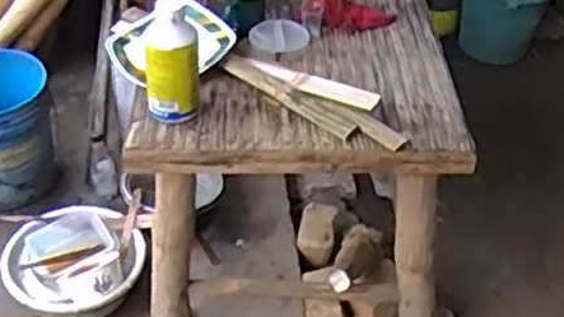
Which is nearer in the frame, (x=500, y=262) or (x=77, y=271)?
(x=77, y=271)

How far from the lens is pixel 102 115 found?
89.08 inches

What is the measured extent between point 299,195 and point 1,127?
2.772 ft

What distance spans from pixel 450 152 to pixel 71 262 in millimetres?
911

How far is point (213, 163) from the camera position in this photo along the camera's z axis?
141.1cm

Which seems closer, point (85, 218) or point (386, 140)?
point (386, 140)

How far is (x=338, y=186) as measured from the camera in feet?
7.664

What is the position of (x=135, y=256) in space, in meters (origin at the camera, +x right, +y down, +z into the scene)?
(-0.330, 0.221, 1.780)

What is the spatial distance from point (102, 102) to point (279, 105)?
2.951 feet

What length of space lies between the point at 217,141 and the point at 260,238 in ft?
2.223

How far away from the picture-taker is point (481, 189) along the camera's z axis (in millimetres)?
2261

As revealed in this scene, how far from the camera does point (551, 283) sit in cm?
201.9

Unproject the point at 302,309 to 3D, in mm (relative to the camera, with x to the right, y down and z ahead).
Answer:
(48, 355, 1858)

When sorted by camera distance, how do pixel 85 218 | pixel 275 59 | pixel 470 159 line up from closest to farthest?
pixel 470 159
pixel 275 59
pixel 85 218

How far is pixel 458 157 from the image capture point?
145.1cm

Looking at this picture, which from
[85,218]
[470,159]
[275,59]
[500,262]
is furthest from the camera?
[500,262]

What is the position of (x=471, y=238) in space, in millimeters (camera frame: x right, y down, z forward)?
(499, 211, 2093)

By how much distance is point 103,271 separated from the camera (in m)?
1.704

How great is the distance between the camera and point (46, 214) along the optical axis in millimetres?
1888

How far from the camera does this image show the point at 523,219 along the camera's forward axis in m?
2.201

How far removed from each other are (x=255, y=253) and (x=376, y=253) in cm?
30.5

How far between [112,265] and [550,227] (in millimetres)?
1200
